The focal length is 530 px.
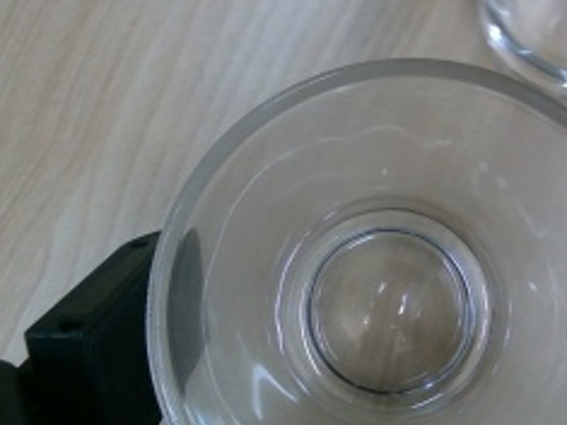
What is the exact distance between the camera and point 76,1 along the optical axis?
7.78 inches

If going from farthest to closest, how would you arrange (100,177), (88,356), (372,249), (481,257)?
(100,177)
(372,249)
(481,257)
(88,356)

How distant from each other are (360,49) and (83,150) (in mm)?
99

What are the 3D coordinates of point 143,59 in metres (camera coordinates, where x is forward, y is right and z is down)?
(0.189, -0.047, -0.052)

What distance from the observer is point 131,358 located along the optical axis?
0.079 metres

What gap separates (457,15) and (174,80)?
0.097m

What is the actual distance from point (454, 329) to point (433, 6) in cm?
10.7

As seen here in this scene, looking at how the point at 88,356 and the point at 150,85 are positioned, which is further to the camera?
the point at 150,85

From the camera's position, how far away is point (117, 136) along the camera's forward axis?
0.607 ft

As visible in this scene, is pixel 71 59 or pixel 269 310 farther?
pixel 71 59

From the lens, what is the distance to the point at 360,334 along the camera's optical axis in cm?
15.1

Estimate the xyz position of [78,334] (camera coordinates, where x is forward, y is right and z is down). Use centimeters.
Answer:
(6.8, -2.5, 1.5)

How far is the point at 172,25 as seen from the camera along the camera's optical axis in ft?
0.621

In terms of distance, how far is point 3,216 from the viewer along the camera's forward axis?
186mm

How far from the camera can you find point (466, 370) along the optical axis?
13.5 cm

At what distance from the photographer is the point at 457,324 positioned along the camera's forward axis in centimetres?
14.3

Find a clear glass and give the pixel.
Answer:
[411, 303]
